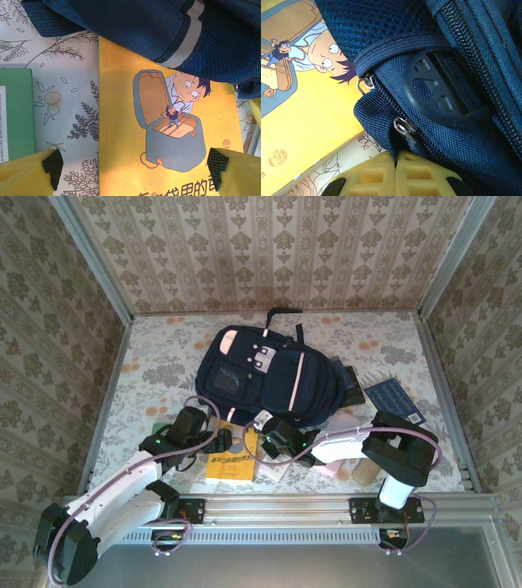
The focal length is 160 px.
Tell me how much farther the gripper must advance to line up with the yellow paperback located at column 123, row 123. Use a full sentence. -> The gripper's remaining advance to be level with the yellow paperback located at column 123, row 123 is 1.8 inches.
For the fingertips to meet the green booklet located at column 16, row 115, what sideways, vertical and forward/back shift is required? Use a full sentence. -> Seen from the gripper's frame, the fingertips reach the green booklet located at column 16, row 115 by moving 3.4 inches to the left, 0.4 inches up and 1.1 inches forward.
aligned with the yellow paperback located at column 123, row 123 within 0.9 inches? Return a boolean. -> True
